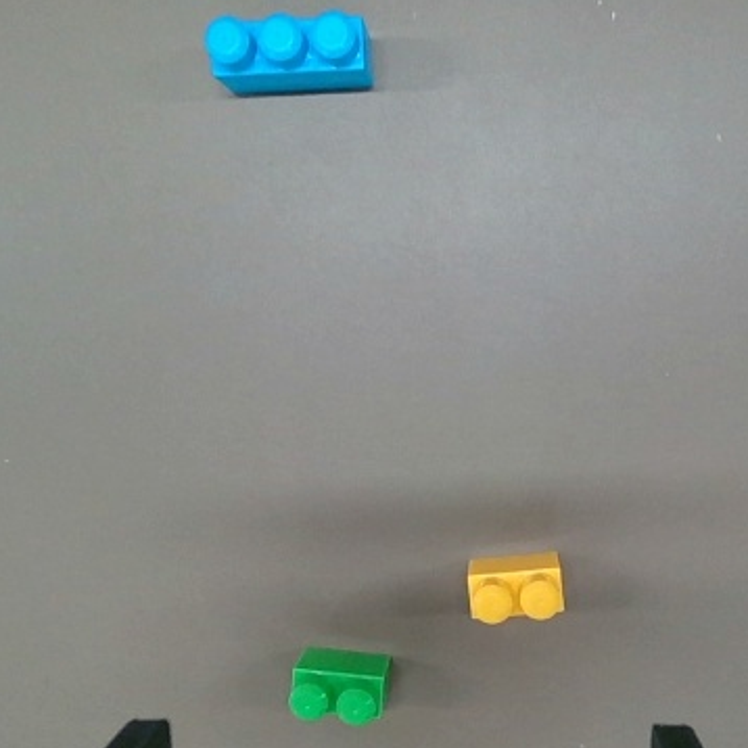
**Question:** Gripper should close in on the block located at [272, 55]. Down or up in the image?
**Answer:** up

**Question:** Is the green brick located at [345, 682] close enough for the gripper's fingertips, given they can travel 60cm at most? (yes/no)
**Answer:** Yes

**Question:** For the gripper to line itself up with the block located at [272, 55], does it need to move left or right?
**Answer:** left

